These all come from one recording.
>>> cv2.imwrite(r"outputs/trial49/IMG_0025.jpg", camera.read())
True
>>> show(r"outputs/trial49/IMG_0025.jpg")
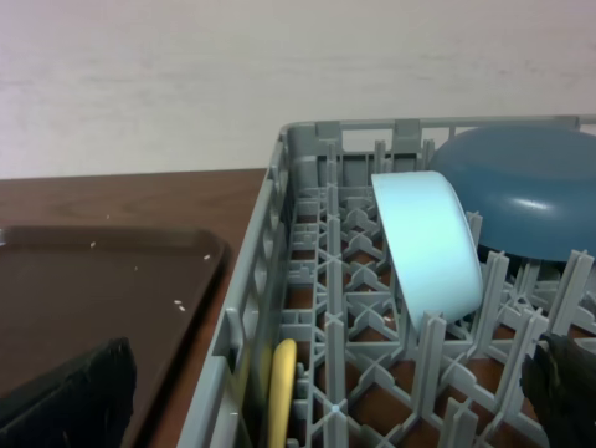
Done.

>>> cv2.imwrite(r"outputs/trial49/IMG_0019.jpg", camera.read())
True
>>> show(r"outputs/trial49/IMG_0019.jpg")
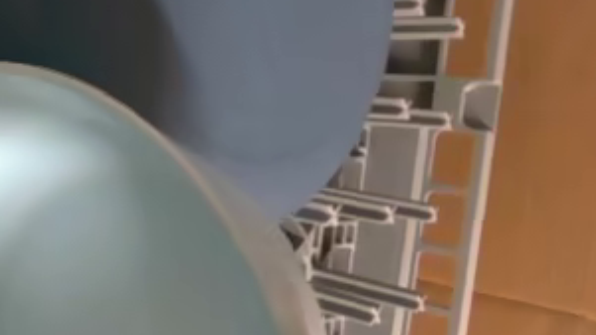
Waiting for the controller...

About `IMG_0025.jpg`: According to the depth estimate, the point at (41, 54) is 21.8 in from the camera.
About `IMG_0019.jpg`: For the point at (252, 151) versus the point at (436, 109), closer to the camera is the point at (252, 151).
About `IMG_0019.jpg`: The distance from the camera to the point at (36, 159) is 5.1 in.
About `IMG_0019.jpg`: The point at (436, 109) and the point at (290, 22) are 8.8 in apart.
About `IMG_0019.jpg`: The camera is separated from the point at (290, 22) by 8.4 in.
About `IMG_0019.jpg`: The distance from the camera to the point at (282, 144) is 8.6 in.
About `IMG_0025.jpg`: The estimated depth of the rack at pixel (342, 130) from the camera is 19.1 in.
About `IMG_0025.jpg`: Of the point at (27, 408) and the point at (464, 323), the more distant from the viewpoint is the point at (464, 323).
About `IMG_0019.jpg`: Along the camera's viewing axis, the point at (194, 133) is 7.4 in out.
